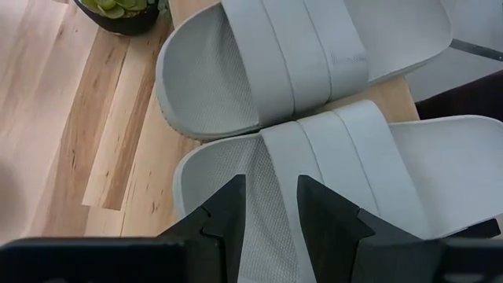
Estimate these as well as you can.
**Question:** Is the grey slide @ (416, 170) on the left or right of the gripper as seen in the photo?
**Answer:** Right.

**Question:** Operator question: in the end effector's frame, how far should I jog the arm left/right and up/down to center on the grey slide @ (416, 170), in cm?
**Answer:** Right by 10 cm, then down by 2 cm.

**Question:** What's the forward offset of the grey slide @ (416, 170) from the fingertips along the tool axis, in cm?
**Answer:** 6 cm.

